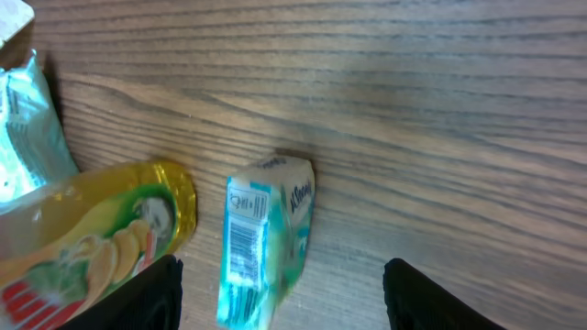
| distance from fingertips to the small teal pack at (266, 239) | 24 mm |
